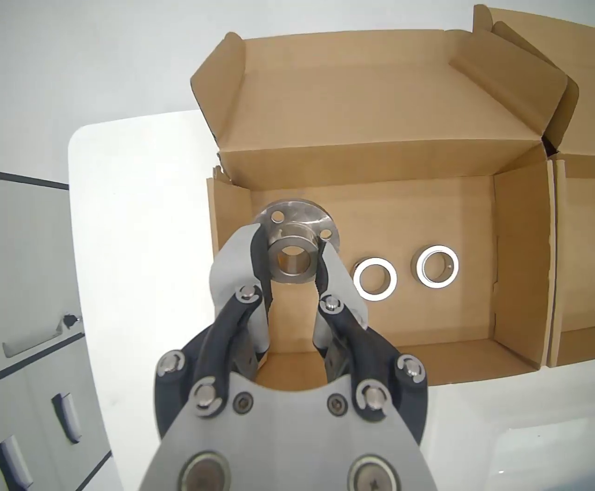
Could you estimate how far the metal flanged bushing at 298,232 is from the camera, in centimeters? ~12.3 cm
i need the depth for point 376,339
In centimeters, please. ~8.3 cm
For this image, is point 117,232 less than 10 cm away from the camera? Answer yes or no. No
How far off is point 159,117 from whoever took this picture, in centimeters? ~26.3 cm
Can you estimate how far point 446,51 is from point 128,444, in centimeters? ~74.8 cm
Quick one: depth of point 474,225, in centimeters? ~25.5 cm
